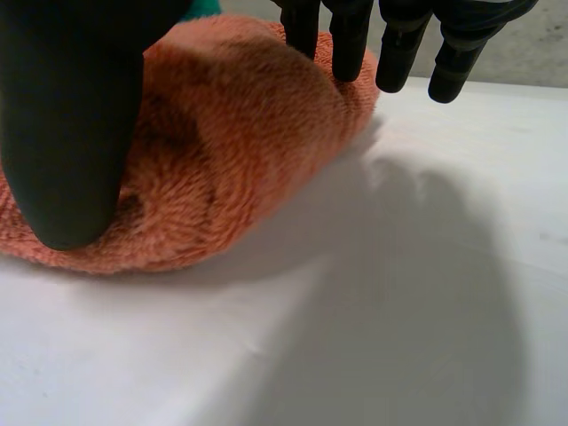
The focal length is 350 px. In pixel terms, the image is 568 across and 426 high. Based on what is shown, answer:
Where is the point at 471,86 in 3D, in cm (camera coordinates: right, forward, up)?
(28.8, 52.4, 18.7)

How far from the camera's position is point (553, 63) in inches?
19.74

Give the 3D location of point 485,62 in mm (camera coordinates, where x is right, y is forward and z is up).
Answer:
(322, 543, 232)

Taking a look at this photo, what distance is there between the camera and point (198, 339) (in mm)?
217

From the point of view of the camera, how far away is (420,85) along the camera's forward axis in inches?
21.38

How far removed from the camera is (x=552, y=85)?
510 millimetres

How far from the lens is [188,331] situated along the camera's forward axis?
0.222 metres

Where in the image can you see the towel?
[231, 141]

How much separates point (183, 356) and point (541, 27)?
62.1cm

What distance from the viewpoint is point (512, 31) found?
512 mm

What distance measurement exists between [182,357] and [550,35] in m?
0.623

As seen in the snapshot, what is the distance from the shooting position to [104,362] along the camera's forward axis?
209 mm

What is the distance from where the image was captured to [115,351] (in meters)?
0.214
